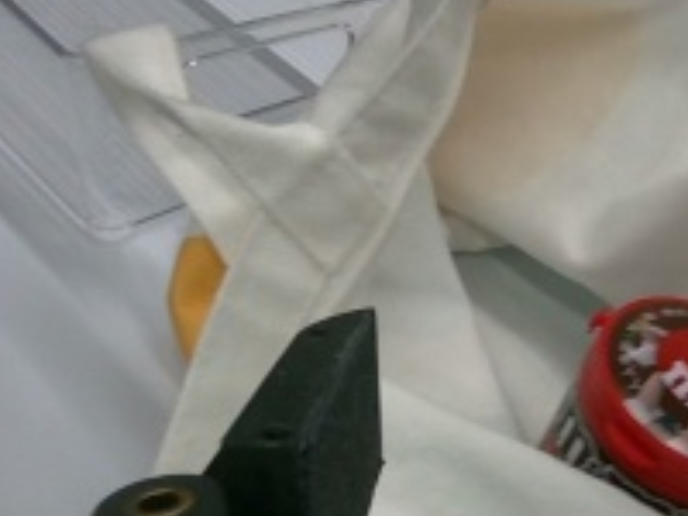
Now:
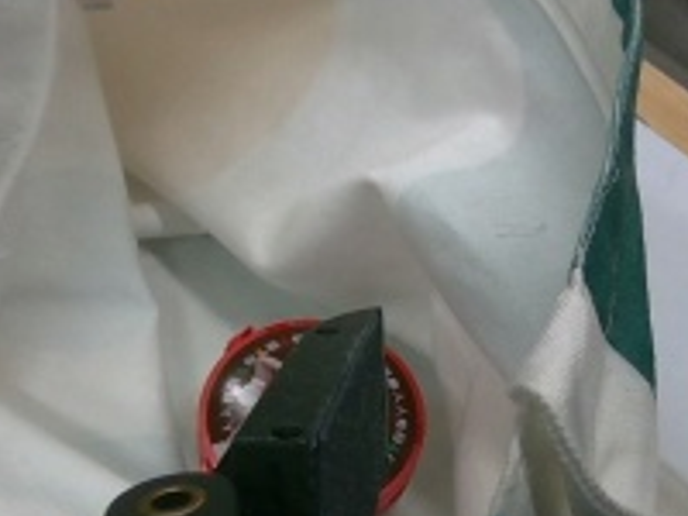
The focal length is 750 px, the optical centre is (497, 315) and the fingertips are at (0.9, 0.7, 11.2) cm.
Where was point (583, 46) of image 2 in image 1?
out of view
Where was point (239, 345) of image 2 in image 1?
[612, 318]
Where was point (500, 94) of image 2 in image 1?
out of view
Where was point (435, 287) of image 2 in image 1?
out of view
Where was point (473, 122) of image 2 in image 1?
out of view
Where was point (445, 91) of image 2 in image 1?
out of view
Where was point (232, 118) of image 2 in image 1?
[538, 127]
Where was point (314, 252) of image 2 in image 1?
[637, 246]
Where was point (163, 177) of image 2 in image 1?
[461, 189]
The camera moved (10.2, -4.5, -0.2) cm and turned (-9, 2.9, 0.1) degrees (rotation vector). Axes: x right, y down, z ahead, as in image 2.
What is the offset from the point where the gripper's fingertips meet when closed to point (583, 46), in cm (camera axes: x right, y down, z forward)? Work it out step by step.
Match in image 1: out of view, so can't triangulate
Depth ≈ 20.9 cm
Right of the camera = (x - centre x) × depth / focal length = (583 - 497) × 20.9 / 750 = 2.4 cm
Down from the camera = (y - centre y) × depth / focal length = (46 - 315) × 20.9 / 750 = -7.5 cm
Offset = (right, down, depth) - fingertips = (2.4, -7.5, 20.9) - (0.9, 0.7, 11.2) = (1.5, -8.2, 9.7) cm
If I closed now, would that point be between the fingertips? no
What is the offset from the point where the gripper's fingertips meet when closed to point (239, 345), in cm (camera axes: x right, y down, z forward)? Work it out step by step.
Match in image 1: (612, 318)
Lens distortion: small
Corrected for the turn = (612, 318) rotated by (9, -2.9, -0.1) degrees = (574, 199)
Shift in x = 574 - 239 = 335 px
Pixels from centre = 574 - 497 = 77 px
Depth = (focal length × move right - pixels from centre × move ahead) / shift = (750 × 10.2 - 77 × (-0.2)) / 335 = (7650 - (-15.4)) / 335 = 7665.4 / 335 = 22.9 cm
Right of the camera = (x - centre x) × depth / focal length = (239 - 497) × 22.9 / 750 = -7.9 cm
Down from the camera = (y - centre y) × depth / focal length = (345 - 315) × 22.9 / 750 = 0.9 cm
Offset = (right, down, depth) - fingertips = (-7.9, 0.9, 22.9) - (0.9, 0.7, 11.2) = (-8.8, 0.2, 11.7) cm
If I closed now, would that point be between the fingertips? no
